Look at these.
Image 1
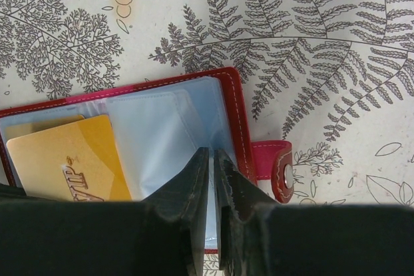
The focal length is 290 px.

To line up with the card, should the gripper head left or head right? left
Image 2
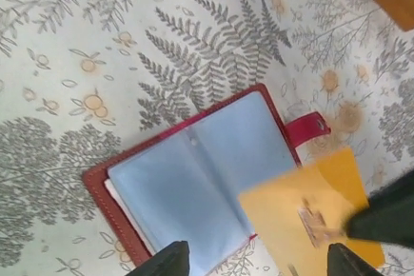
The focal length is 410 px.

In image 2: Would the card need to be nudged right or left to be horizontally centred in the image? left
